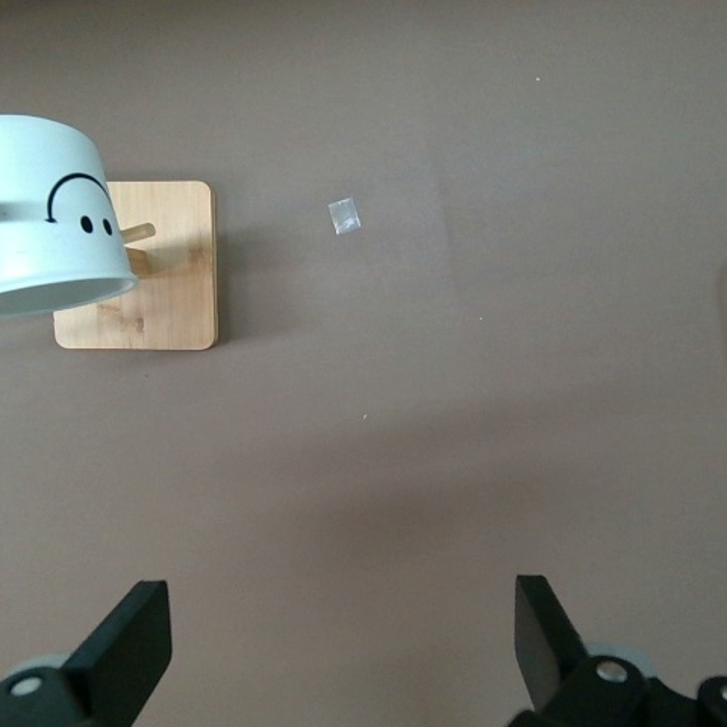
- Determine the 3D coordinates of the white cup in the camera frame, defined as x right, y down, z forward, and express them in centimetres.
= -17.5, -7.0, 28.8
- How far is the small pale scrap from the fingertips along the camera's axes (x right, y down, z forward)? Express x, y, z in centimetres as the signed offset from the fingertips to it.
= -2.8, -21.3, 39.4
